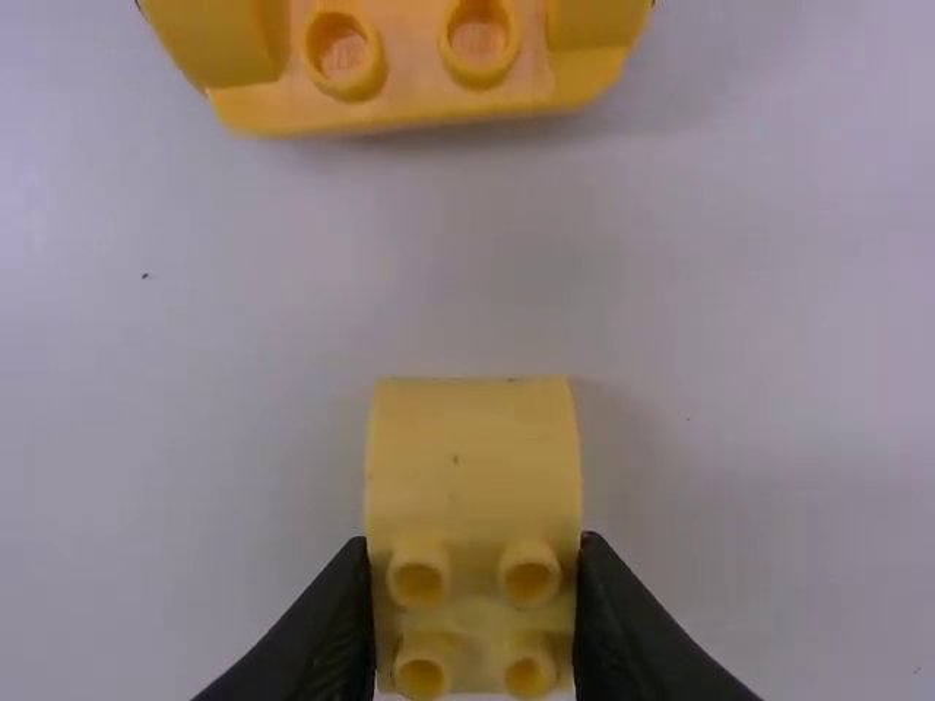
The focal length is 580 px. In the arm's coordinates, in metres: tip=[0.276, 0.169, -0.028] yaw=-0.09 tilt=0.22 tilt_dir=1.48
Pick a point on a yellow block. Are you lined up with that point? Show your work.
Yellow block: at (471, 473)
Going straight down, the gripper lands at: (473, 567)
Offset right in the image ~ 0.000 m
Offset up in the image ~ 0.021 m
Image right, in the arm's axes = (cos(yaw), sin(yaw)) = (cos(-0.09), sin(-0.09)) = (0.996, -0.090)
Image up, in the arm's axes = (-sin(yaw), cos(yaw)) = (0.090, 0.996)
Move = offset right * image right + offset up * image up = 0.000 * (0.996, -0.090) + 0.021 * (0.090, 0.996) = (0.002, 0.021) m
Target = tip + move = (0.276, 0.169) + (0.002, 0.021) = (0.278, 0.190) m
Distance to move = sqrt(0.002**2 + 0.021**2) = 0.021 m
Lined up (within 0.02 m)? 0.021 >= 0.02, so no
